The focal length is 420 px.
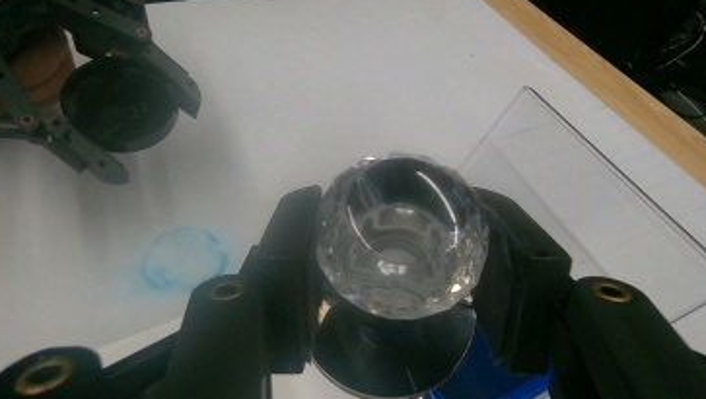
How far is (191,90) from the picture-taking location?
0.778ft

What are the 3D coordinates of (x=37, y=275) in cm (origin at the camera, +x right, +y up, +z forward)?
(-17.6, -4.2, 23.5)

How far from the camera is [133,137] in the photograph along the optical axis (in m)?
0.215

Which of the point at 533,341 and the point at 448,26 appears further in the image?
the point at 448,26

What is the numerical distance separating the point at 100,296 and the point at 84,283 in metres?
0.014

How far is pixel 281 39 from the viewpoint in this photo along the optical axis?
15.96 inches

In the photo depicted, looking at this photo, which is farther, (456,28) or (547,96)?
(456,28)

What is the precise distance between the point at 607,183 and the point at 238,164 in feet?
0.755

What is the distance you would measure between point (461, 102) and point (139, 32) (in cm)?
25.7

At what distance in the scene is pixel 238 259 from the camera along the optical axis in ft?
0.834

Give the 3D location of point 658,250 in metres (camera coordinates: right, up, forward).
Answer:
(0.149, -0.025, 0.202)

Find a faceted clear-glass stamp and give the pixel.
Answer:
(399,238)

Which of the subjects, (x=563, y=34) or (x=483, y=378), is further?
(x=563, y=34)

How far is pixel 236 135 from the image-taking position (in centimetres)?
32.0

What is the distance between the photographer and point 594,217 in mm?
241

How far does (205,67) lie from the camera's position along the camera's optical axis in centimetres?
36.7

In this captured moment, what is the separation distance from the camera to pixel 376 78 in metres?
0.383

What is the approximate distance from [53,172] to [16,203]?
2.9cm
